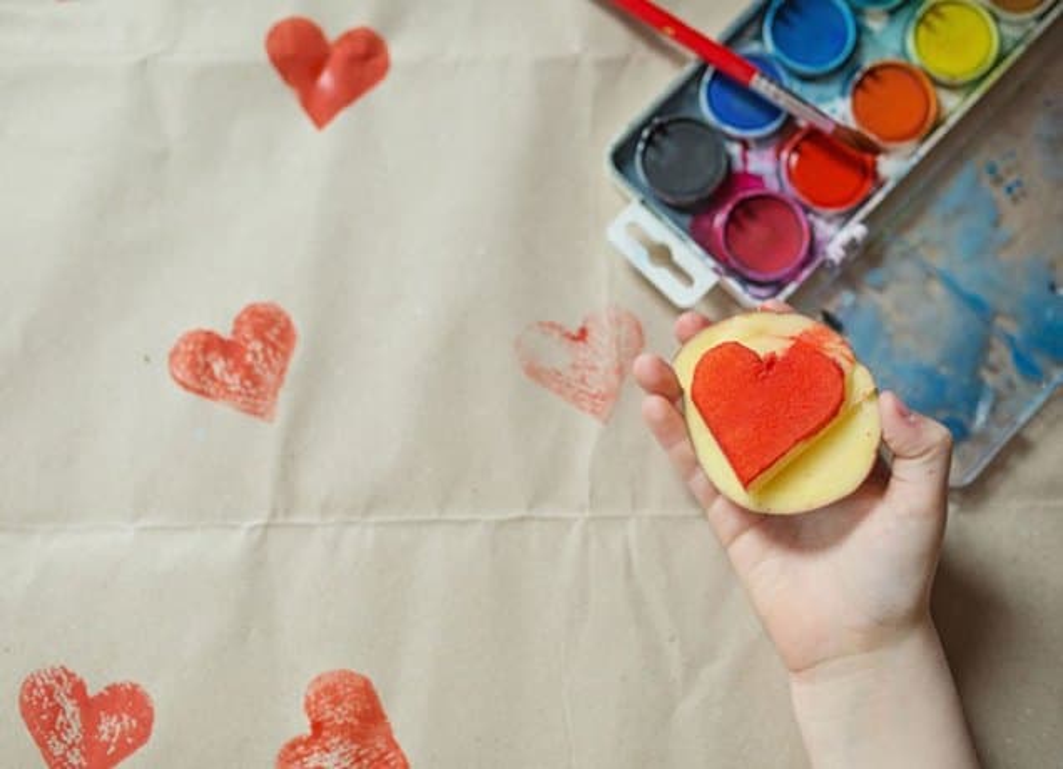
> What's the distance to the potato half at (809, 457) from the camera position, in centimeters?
~47.0 cm.
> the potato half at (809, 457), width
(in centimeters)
~5.7 cm.
